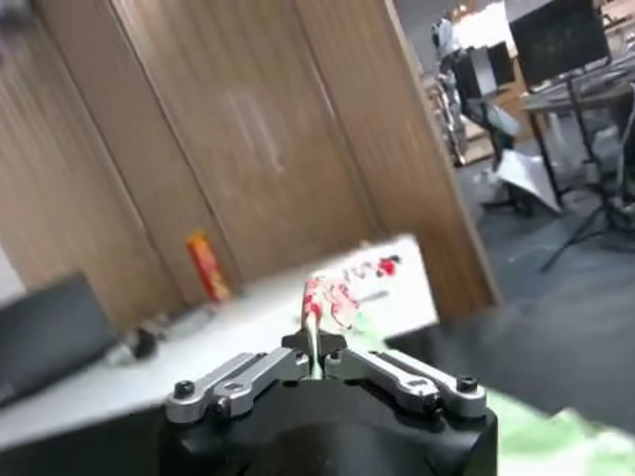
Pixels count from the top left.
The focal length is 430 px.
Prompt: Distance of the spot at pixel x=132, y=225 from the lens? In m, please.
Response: ~1.669 m

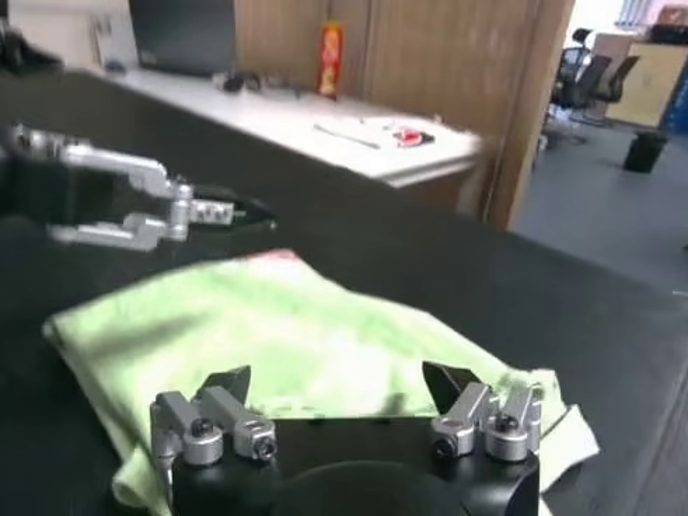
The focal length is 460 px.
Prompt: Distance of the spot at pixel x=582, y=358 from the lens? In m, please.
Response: ~0.382 m

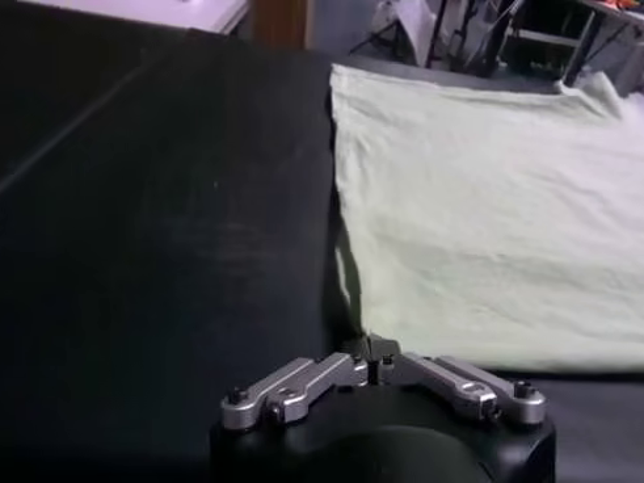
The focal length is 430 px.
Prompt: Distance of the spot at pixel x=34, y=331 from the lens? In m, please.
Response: ~0.222 m

